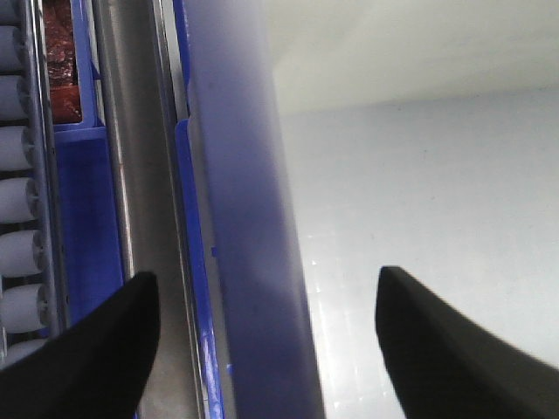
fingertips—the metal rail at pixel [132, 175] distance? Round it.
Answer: 18 centimeters, roughly.
